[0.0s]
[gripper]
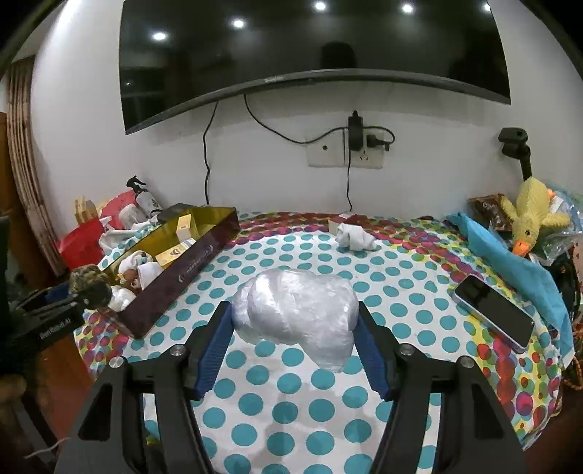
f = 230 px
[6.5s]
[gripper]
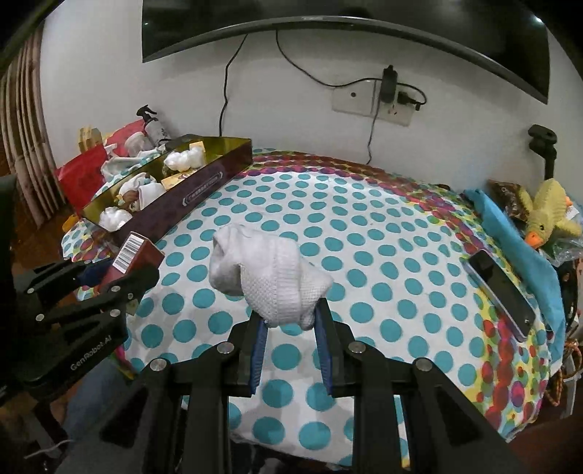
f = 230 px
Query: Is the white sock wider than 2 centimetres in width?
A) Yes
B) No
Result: A
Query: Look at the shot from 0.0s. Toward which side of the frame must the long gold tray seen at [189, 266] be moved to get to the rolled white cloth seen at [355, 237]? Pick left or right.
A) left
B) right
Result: B
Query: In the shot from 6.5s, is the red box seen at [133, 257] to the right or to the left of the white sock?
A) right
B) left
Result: B
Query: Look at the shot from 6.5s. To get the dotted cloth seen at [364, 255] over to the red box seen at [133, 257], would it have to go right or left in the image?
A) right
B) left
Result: B
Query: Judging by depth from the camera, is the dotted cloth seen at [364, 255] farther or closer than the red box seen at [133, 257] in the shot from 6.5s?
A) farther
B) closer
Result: A
